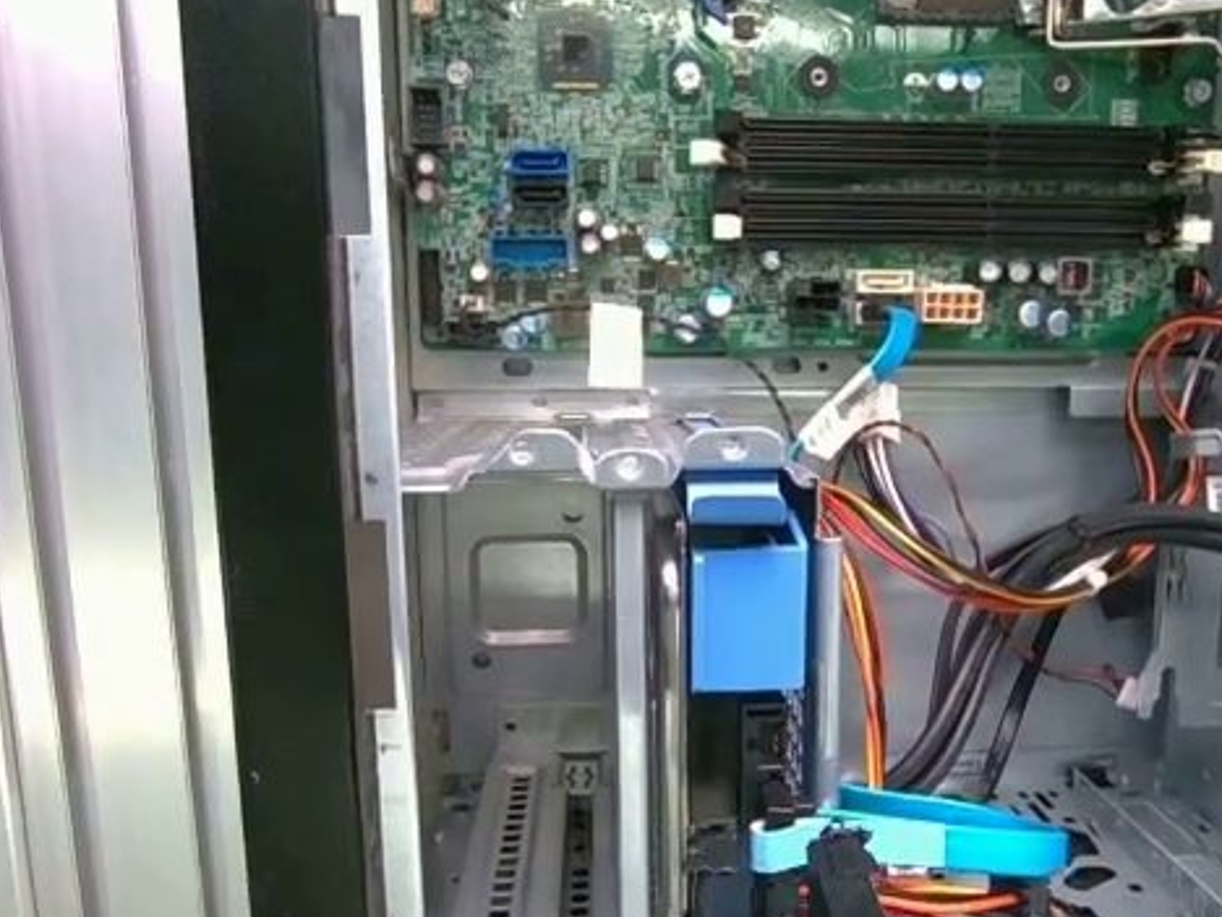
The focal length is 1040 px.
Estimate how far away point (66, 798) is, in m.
0.349
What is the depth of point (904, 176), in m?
0.318
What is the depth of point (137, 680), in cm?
34.4
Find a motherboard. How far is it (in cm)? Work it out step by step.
Pixel: (761, 105)
Endpoints: (406, 108), (1210, 108)
Size in the image = 1210 - 406 = 804 px
Physical size ≈ 25.0 cm
Depth = focal length × physical size / size in the image = 1040 × 25.0 / 804 = 32.3 cm
